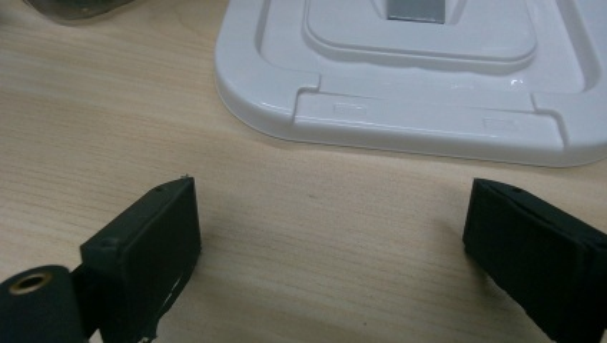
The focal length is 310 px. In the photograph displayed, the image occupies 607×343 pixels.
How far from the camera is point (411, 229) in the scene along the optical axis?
10.3 cm

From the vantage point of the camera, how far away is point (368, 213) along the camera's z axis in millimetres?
105

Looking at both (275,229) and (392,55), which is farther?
(392,55)

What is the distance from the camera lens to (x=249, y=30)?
0.13 meters

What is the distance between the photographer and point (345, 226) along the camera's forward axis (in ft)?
0.34

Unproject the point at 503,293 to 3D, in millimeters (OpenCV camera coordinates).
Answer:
(61, 37, 93)

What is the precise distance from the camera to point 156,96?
0.426 feet

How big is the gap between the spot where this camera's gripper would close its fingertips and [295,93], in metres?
0.04

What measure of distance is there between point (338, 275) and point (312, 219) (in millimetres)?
20

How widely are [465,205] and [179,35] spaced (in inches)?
5.70

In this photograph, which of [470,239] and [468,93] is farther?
[468,93]

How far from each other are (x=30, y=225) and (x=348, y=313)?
108 millimetres

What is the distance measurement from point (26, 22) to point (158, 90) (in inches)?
3.45

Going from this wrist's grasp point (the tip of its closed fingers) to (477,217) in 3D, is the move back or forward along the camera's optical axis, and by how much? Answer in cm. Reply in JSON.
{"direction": "back", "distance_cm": 2.9}

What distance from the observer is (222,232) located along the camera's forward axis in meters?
0.10

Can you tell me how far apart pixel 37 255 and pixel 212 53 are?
10.2 cm

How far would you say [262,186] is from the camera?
0.361ft

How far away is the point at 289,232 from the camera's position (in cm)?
10.2

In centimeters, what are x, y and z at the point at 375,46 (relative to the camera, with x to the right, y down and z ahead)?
(3.0, -5.2, 12.7)

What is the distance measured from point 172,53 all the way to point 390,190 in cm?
11.4

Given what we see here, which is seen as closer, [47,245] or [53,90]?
[47,245]

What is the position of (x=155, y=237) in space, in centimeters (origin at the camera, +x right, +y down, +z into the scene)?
(-3.0, 1.4, 6.4)

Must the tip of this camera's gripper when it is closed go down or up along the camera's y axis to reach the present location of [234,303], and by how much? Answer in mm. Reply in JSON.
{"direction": "down", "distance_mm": 31}

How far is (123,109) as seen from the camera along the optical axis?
4.99 inches

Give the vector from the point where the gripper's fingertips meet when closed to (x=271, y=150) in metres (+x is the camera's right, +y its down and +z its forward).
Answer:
(-0.021, -0.016, 0.005)
